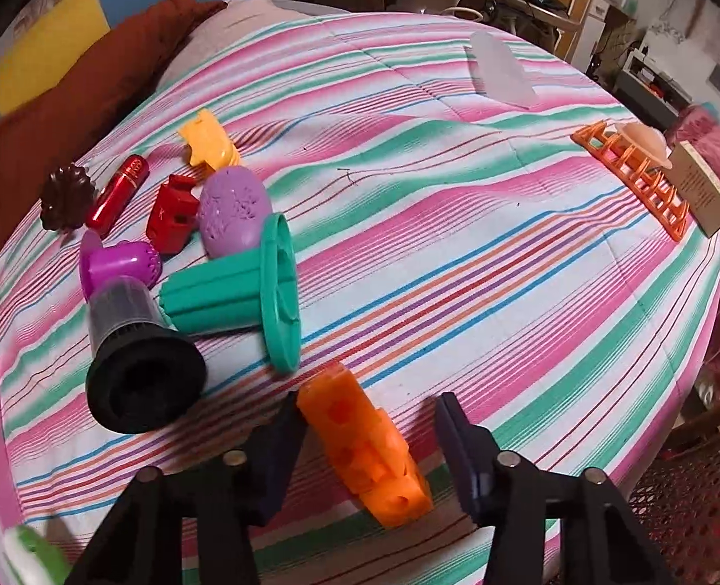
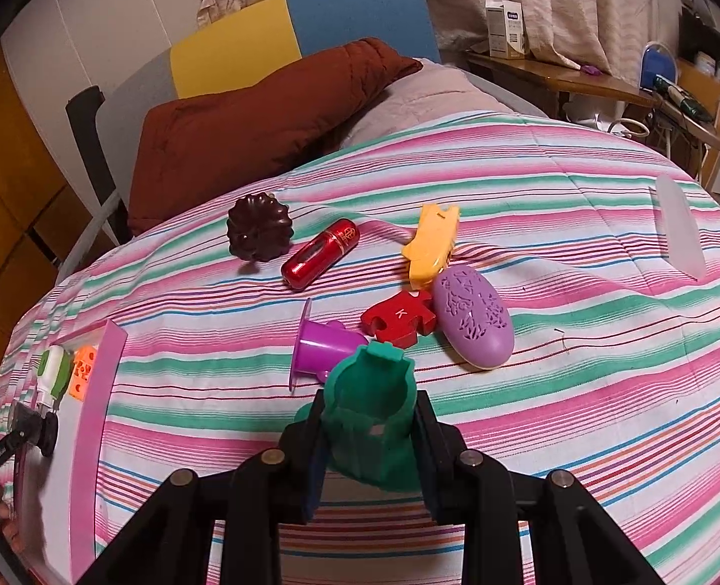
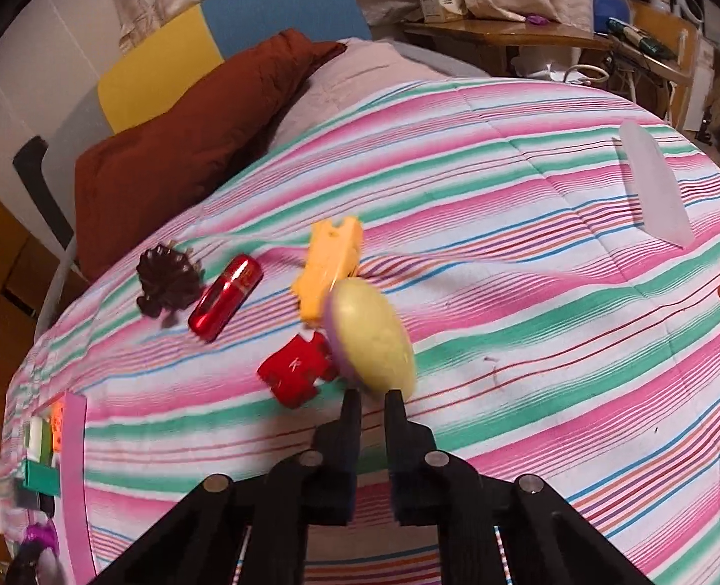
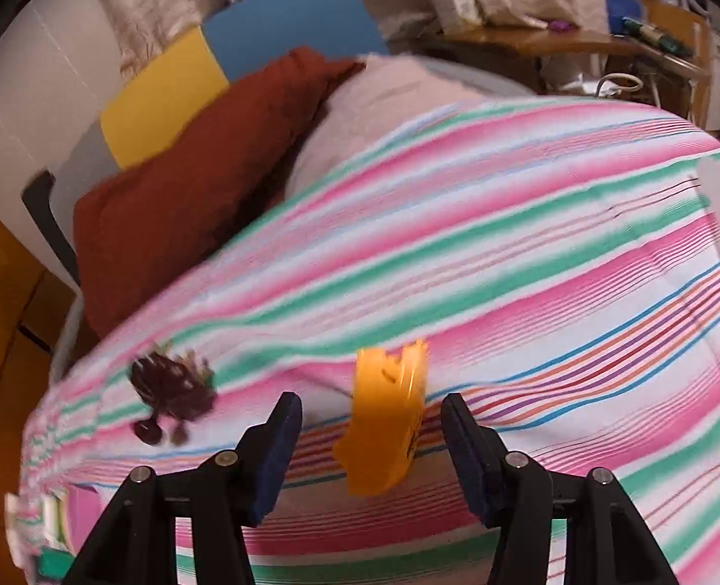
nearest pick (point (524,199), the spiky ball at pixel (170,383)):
The spiky ball at pixel (170,383)
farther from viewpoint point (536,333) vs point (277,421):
Point (536,333)
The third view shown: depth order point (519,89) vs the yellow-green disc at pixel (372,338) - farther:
Point (519,89)
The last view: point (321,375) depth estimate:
16cm
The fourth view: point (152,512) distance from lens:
5cm
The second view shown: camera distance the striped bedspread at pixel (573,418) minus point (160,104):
-29cm
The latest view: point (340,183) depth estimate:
28cm
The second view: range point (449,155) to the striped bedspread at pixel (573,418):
31cm
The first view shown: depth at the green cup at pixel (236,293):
11cm
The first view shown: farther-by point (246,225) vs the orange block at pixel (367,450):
6cm
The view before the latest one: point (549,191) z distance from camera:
20cm
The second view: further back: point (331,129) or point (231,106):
Point (331,129)
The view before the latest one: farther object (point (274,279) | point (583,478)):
Point (274,279)
